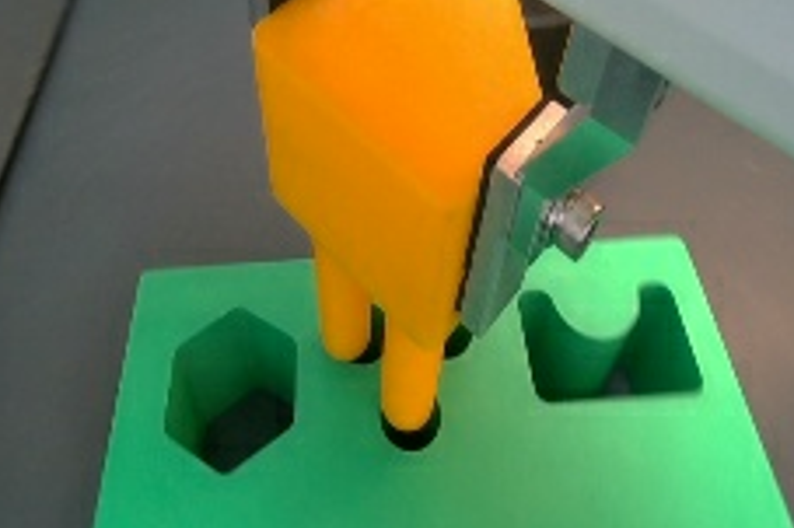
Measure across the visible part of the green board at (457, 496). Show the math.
Physical size ≈ 22.5 cm
Opposite edges: (103, 496), (778, 496)
Size in pixels = 778 - 103 = 675 px
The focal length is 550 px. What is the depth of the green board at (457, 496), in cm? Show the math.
Depth = focal length × physical size / size in pixels = 550 × 22.5 / 675 = 18.3 cm
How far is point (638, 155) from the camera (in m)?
0.32
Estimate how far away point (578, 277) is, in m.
0.22
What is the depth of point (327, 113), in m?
0.12
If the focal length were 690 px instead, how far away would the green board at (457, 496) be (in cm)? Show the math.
Depth = focal length × physical size / size in pixels = 690 × 22.5 / 675 = 23.0 cm
